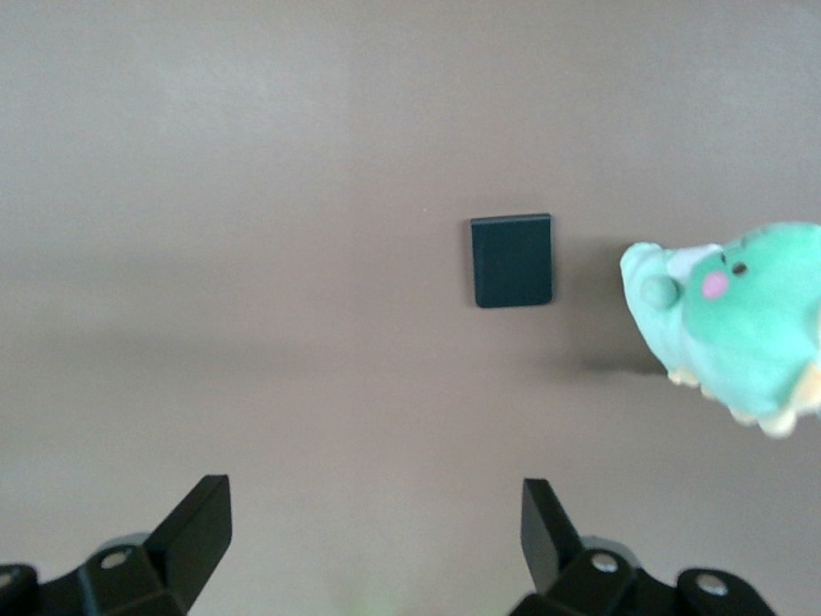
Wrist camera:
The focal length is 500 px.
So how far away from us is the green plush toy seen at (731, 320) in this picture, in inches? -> Around 11.9in.
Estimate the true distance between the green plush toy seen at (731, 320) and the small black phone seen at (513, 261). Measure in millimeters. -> Somewhere around 194mm.
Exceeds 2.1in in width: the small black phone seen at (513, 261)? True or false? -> True
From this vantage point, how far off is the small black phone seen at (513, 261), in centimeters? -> I'd estimate 45.8cm.
